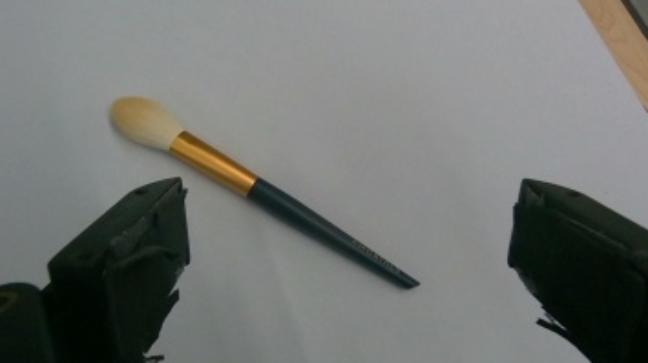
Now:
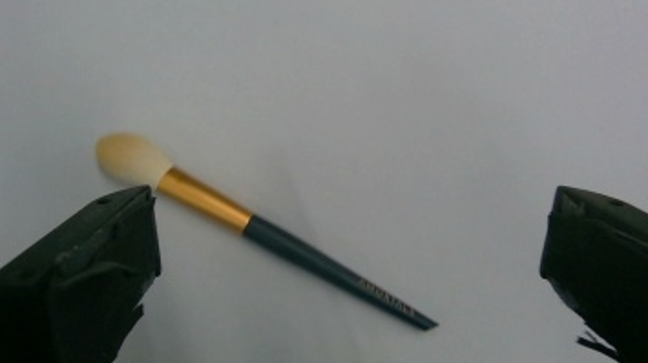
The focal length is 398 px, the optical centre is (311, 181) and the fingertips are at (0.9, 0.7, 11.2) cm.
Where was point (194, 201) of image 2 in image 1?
[202, 161]
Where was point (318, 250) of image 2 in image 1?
[316, 213]
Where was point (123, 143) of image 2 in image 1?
[138, 107]
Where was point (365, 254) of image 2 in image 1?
[356, 220]
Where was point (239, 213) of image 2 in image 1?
[245, 175]
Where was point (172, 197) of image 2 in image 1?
[182, 156]
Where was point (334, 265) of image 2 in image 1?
[330, 227]
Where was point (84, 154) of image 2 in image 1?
[97, 114]
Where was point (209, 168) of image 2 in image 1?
[214, 136]
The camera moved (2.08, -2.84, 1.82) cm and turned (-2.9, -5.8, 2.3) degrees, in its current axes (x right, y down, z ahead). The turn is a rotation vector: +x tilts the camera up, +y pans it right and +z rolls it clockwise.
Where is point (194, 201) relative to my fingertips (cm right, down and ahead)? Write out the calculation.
Match in image 1: (202, 161)
Lens distortion: small
With the camera's turn undone = (202, 161) rotated by (2.9, 5.8, -2.3) degrees = (243, 145)
Disparity in y = 145 - 201 = -56 px
Pixels from centre = 145 - 181 = -36 px
Depth = (focal length * move down - pixels from centre * move ahead) / disparity = (398 * (-2.84) - (-36) * 1.82) / (-56) = (-1130.32 - (-65.52)) / (-56) = -1064.8 / (-56) = 19.0 cm
Right of the camera = (x - centre x) * depth / focal length = (194 - 311) * 19.0 / 398 = -5.6 cm
Down from the camera = (y - centre y) * depth / focal length = (201 - 181) * 19.0 / 398 = 1.0 cm
Offset = (right, down, depth) - fingertips = (-5.6, 1.0, 19.0) - (0.9, 0.7, 11.2) = (-6.5, 0.3, 7.8) cm
Would closing now pinch that exact spot? no
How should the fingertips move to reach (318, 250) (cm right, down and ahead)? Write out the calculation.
Match in image 1: (316, 213)
Lens distortion: small
With the camera's turn undone = (316, 213) rotated by (2.9, 5.8, -2.3) degrees = (357, 192)
Disparity in y = 192 - 250 = -58 px
Pixels from centre = 192 - 181 = 11 px
Depth = (focal length * move down - pixels from centre * move ahead) / disparity = (398 * (-2.84) - 11 * 1.82) / (-58) = (-1130.32 - 20.02) / (-58) = -1150.34 / (-58) = 19.8 cm
Right of the camera = (x - centre x) * depth / focal length = (318 - 311) * 19.8 / 398 = 0.3 cm
Down from the camera = (y - centre y) * depth / focal length = (250 - 181) * 19.8 / 398 = 3.4 cm
Offset = (right, down, depth) - fingertips = (0.3, 3.4, 19.8) - (0.9, 0.7, 11.2) = (-0.6, 2.7, 8.6) cm
Would closing now pinch that exact spot? no
